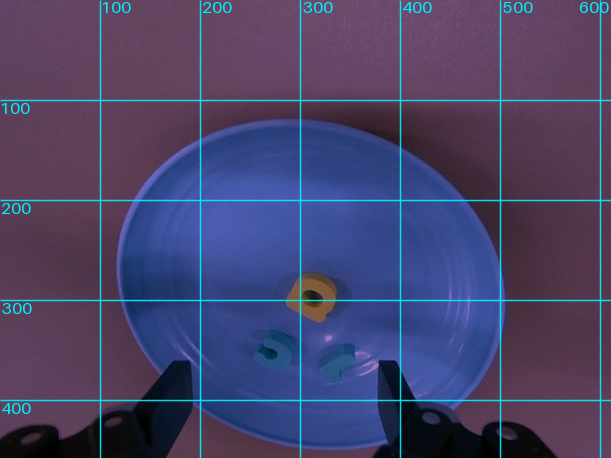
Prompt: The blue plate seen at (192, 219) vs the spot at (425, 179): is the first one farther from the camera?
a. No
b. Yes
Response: b

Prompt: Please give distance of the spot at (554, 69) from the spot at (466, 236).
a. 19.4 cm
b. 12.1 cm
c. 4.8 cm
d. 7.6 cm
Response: d

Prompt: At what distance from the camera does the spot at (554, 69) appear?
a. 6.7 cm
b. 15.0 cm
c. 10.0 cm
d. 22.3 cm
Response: b

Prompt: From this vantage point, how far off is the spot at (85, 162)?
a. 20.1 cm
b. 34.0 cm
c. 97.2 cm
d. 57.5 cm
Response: a

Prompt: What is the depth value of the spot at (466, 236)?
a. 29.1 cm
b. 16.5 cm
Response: b

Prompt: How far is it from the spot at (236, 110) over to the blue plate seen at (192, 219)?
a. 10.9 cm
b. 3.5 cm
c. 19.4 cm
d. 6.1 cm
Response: d

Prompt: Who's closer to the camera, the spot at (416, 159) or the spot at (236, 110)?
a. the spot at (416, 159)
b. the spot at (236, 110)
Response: a

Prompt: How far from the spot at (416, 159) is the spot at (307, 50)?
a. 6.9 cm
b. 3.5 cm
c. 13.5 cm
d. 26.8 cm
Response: a

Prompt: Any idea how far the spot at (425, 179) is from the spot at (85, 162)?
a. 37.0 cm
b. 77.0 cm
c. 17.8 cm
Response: c

